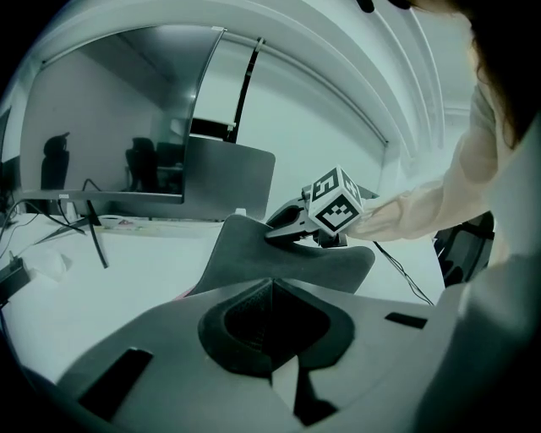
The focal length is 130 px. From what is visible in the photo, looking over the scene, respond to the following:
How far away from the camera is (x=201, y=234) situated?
0.31 meters

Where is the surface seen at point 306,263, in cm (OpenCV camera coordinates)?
(7.2, 9.8, 25.0)

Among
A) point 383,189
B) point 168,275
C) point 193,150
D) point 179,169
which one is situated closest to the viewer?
point 168,275

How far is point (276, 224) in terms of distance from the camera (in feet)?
0.97

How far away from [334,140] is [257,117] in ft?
2.02

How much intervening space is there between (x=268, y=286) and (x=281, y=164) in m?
0.73

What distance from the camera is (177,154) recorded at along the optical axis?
0.563 ft

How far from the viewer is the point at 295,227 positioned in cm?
23.7

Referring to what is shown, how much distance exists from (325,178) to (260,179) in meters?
0.25

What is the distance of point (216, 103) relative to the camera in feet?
1.56

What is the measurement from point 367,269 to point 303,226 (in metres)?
0.20

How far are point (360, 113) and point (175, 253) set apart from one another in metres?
1.61

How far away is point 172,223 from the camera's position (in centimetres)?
32.4

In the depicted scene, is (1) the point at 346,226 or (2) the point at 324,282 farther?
(2) the point at 324,282

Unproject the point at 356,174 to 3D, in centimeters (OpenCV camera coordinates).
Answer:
(81.7, -40.0, 107.4)

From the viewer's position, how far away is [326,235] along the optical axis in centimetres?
21.2

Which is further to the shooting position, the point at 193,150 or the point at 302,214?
the point at 193,150

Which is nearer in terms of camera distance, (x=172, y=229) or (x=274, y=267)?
(x=274, y=267)

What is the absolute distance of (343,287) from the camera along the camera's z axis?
0.668ft

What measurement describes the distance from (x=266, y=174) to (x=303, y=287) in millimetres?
376

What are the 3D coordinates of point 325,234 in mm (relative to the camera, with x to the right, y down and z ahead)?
(94, 33, 211)

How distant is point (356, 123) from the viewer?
2.955 feet

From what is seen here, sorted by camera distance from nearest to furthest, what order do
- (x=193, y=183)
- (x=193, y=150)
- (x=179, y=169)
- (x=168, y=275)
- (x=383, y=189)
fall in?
(x=168, y=275) → (x=179, y=169) → (x=193, y=150) → (x=193, y=183) → (x=383, y=189)
